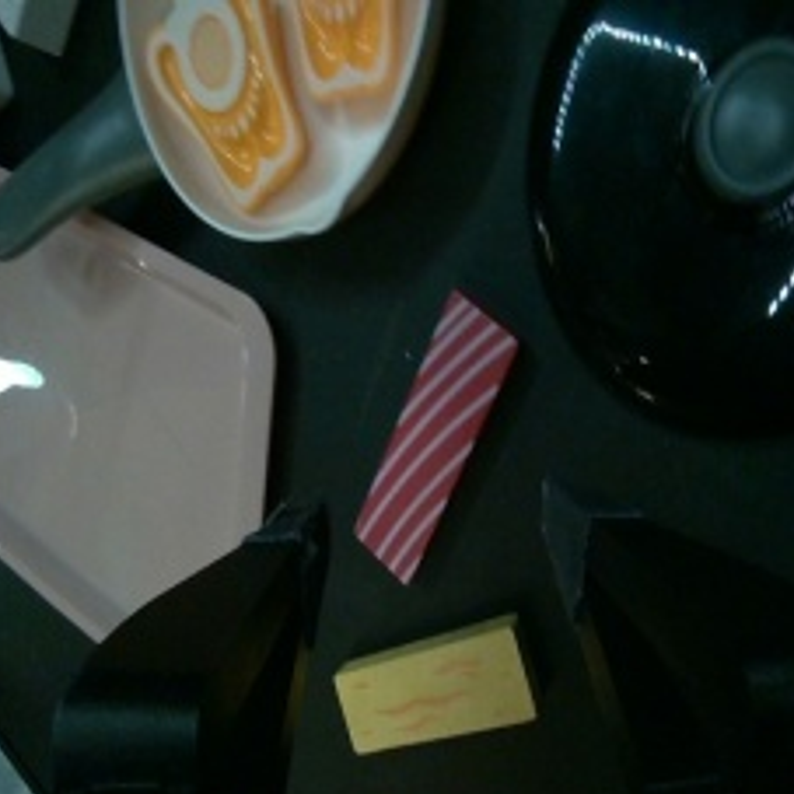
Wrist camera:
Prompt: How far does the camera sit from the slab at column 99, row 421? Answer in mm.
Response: Depth: 257 mm.

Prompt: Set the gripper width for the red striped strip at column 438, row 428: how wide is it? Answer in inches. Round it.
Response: Roughly 1 in.

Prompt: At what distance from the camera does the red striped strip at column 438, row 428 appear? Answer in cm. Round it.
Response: It's about 17 cm away.

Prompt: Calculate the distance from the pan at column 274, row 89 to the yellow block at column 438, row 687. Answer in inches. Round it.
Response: Best guess: 6 in.

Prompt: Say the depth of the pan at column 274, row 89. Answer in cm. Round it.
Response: The depth is 17 cm.

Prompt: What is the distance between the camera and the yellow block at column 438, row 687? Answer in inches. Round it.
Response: That's 7 in.

